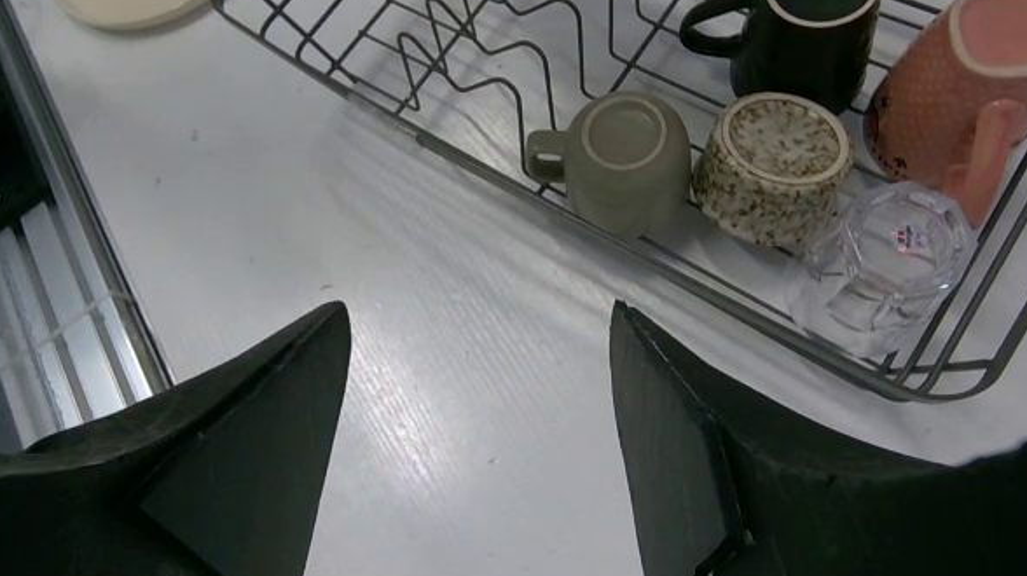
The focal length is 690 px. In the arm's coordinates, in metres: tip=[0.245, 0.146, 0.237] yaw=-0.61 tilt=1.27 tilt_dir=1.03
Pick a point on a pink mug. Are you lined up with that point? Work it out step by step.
Pink mug: at (963, 98)
Spot straight below the gripper: (595, 437)
Offset right in the picture: about 0.169 m
Offset up in the picture: about 0.120 m
Picture right, in the arm's axes = (cos(yaw), sin(yaw)) = (cos(-0.61), sin(-0.61)) = (0.820, -0.573)
Picture up, in the arm's axes = (-sin(yaw), cos(yaw)) = (0.573, 0.820)
Move = offset right * picture right + offset up * picture up = 0.169 * (0.820, -0.573) + 0.120 * (0.573, 0.820) = (0.207, 0.002) m
Target = tip + move = (0.245, 0.146) + (0.207, 0.002) = (0.452, 0.148) m
Length of the move = sqrt(0.207^2 + 0.002^2) = 0.207 m
Lined up (within 0.02 m)? 0.207 >= 0.02, so no
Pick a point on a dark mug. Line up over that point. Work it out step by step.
Dark mug: at (804, 46)
Spot straight below the gripper: (595, 437)
Offset right in the picture: about 0.114 m
Offset up in the picture: about 0.160 m
Picture right, in the arm's axes = (cos(yaw), sin(yaw)) = (cos(-0.61), sin(-0.61)) = (0.820, -0.573)
Picture up, in the arm's axes = (-sin(yaw), cos(yaw)) = (0.573, 0.820)
Move = offset right * picture right + offset up * picture up = 0.114 * (0.820, -0.573) + 0.160 * (0.573, 0.820) = (0.185, 0.066) m
Target = tip + move = (0.245, 0.146) + (0.185, 0.066) = (0.430, 0.212) m
Length of the move = sqrt(0.185^2 + 0.066^2) = 0.196 m
Lined up to begin with (within 0.02 m)? 0.196 >= 0.02, so no
